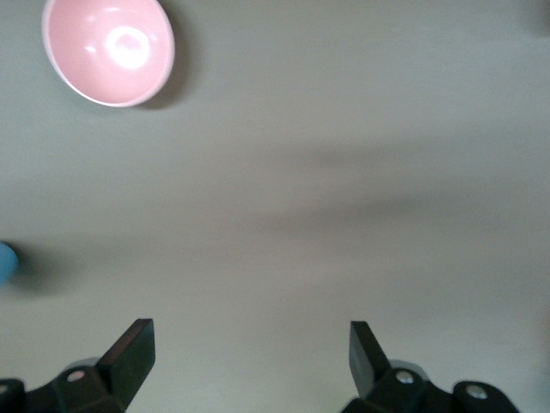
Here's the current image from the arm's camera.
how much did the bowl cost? i can't tell the bowl's price from a photo.
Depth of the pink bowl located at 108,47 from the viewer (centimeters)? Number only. 40.5
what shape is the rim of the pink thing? round, like a circle
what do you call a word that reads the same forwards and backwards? a palindrome
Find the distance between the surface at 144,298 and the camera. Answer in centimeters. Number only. 52.0
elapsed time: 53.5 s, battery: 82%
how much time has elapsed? 53.5 s
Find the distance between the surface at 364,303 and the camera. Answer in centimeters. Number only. 54.6
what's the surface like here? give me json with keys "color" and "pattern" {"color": "grey", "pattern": "plain"}
